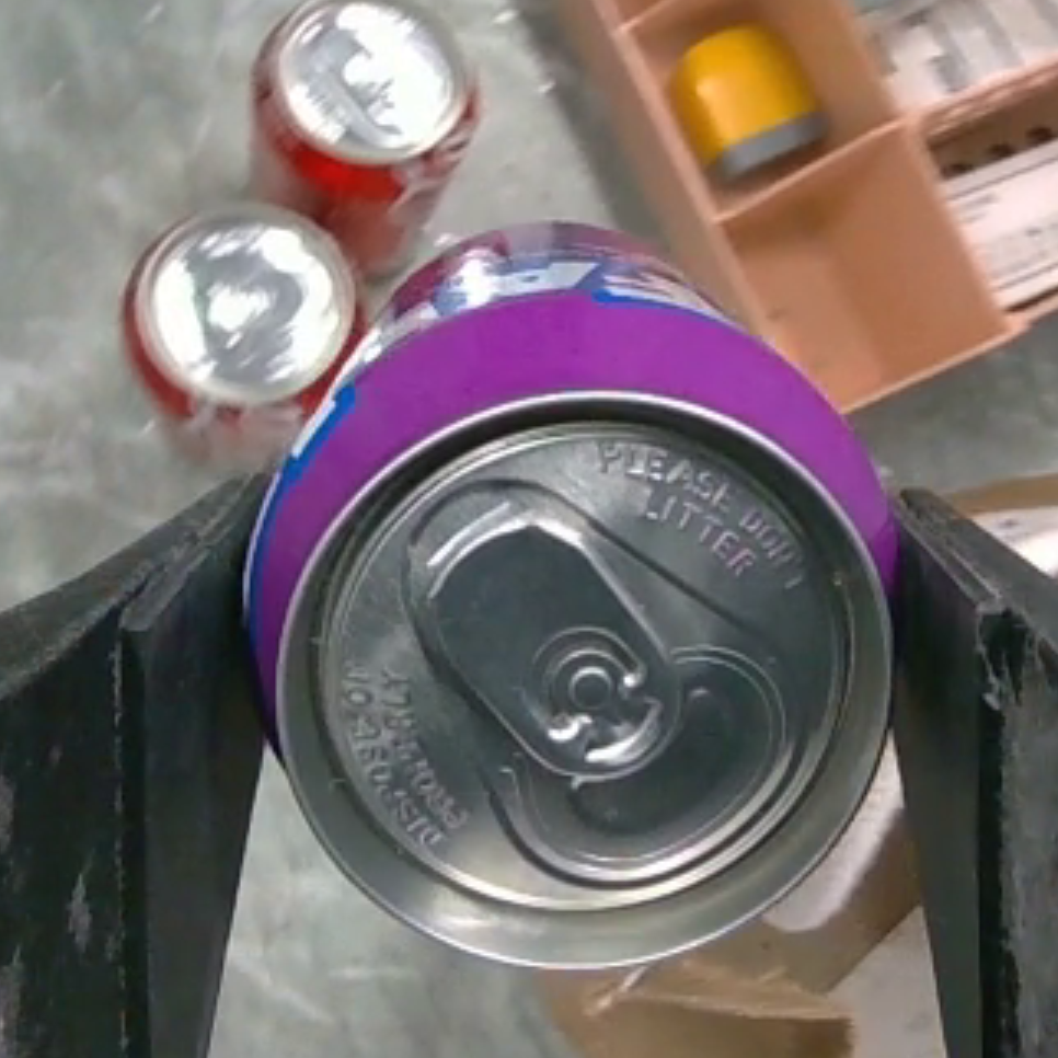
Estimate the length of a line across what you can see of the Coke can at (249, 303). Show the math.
True span ≈ 6.4 cm
Edges: (165, 419), (307, 225)
Span in pixels = √((307 − 165)² + (419 − 225)²) = 240 px
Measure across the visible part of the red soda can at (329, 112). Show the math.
True span ≈ 6.1 cm
Edges: (254, 79), (455, 169)
Span in pixels = √((455 − 254)² + (169 − 79)²) = 220 px
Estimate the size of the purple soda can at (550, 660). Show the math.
True span ≈ 6.2 cm
Edges: (386, 908), (763, 342)
Span in pixels = √((763 − 386)² + (908 − 342)²) = 680 px
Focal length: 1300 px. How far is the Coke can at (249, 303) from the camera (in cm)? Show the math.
Depth = focal length × true span / span in pixels = 1300 × 6.4 / 240 = 34.7 cm
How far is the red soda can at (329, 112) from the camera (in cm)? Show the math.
Depth = focal length × true span / span in pixels = 1300 × 6.1 / 220 = 36.0 cm
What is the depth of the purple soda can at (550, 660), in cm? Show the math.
Depth = focal length × true span / span in pixels = 1300 × 6.2 / 680 = 11.9 cm
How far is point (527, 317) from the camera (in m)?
0.119
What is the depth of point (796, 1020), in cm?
31.1
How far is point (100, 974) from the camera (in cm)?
8.5
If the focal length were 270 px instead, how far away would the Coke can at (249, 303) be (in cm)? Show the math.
Depth = focal length × true span / span in pixels = 270 × 6.4 / 240 = 7.2 cm
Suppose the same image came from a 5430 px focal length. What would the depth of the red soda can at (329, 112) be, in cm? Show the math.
Depth = focal length × true span / span in pixels = 5430 × 6.1 / 220 = 150.6 cm
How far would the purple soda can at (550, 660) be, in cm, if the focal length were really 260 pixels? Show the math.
Depth = focal length × true span / span in pixels = 260 × 6.2 / 680 = 2.4 cm
